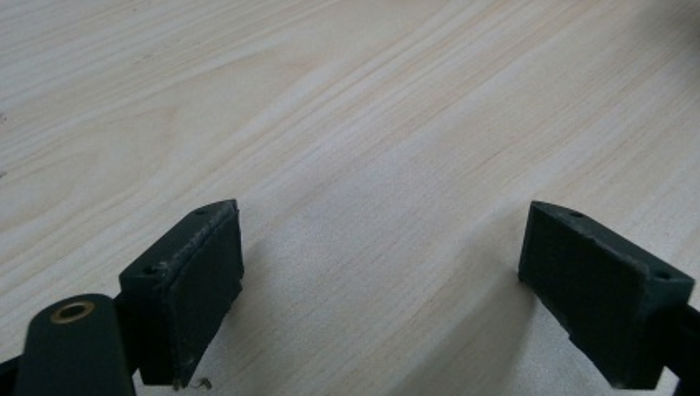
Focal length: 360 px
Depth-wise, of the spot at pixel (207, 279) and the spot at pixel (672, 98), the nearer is the spot at pixel (207, 279).
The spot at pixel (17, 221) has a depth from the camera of 0.114 m.
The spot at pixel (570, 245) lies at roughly 0.074 m from the camera.
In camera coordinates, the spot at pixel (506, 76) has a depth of 0.144 m.
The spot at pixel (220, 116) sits 0.134 m from the camera.
